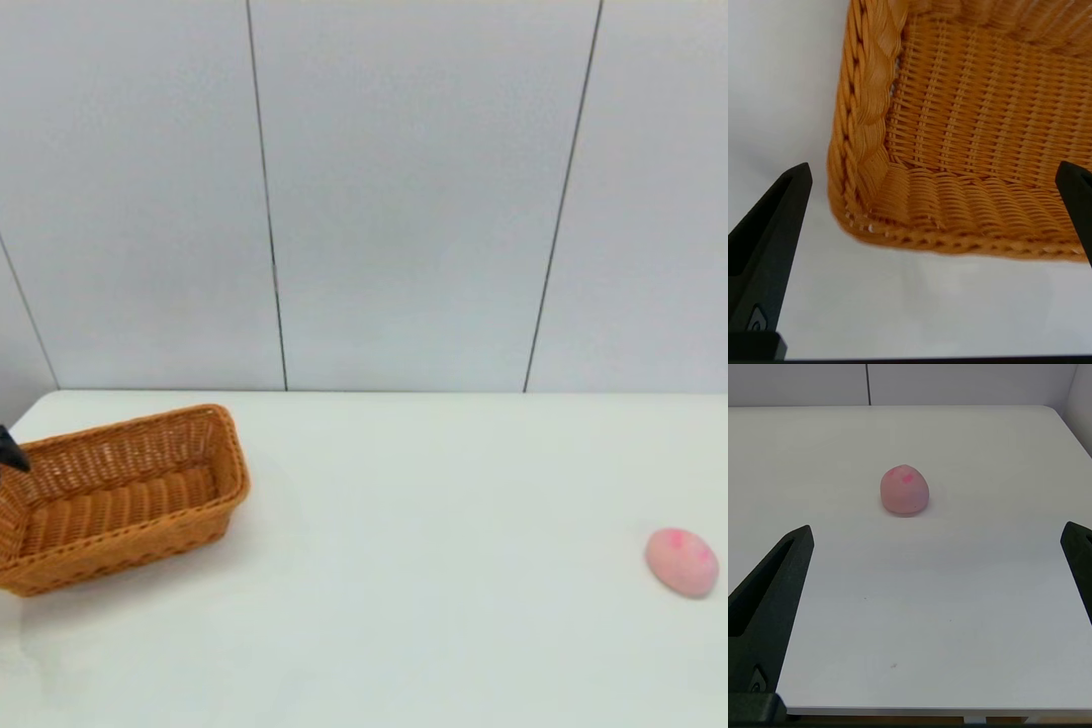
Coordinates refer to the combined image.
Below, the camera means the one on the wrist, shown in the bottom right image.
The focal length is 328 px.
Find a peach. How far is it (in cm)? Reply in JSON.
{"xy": [904, 490], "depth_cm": 38.3}
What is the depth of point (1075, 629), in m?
0.288
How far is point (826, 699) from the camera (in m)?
0.246
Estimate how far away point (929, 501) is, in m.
0.422
